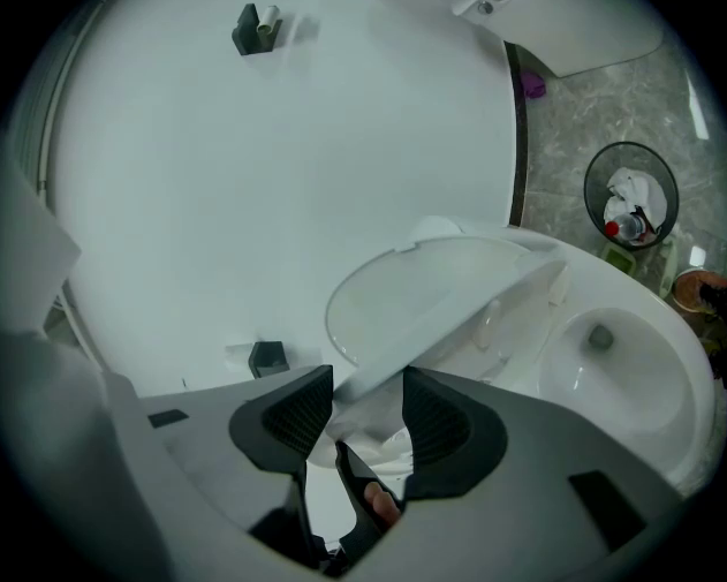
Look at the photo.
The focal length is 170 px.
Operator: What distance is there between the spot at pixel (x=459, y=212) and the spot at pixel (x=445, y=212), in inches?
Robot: That's roughly 2.4 inches.
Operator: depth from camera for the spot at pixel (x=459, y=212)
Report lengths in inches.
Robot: Close to 21.1 inches.
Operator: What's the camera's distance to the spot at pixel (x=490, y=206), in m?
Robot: Its depth is about 0.548 meters.
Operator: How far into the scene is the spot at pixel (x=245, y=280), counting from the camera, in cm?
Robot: About 49.3 centimeters from the camera.
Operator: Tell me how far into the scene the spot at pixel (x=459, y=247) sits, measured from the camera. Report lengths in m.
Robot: Depth: 0.247 meters.
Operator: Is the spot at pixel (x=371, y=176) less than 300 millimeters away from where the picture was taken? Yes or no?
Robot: no
